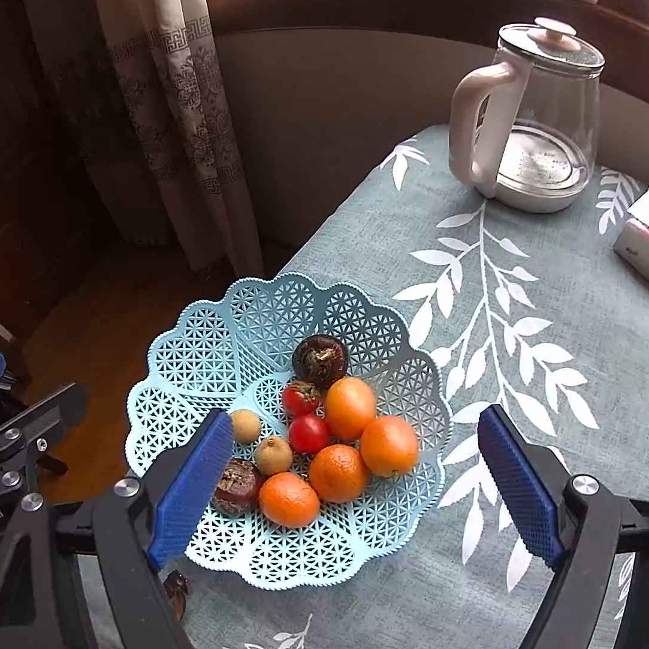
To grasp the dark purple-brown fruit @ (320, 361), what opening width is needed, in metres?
It measures about 0.042 m.
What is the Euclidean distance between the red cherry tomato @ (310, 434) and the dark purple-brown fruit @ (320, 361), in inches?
It's about 2.1 in.
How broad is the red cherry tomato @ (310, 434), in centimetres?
It's about 2.9 cm across.
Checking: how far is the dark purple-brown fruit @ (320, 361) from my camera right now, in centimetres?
The depth is 26.0 cm.
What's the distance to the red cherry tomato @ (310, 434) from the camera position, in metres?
Around 0.239 m.
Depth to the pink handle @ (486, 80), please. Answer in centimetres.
Its depth is about 25.6 cm.
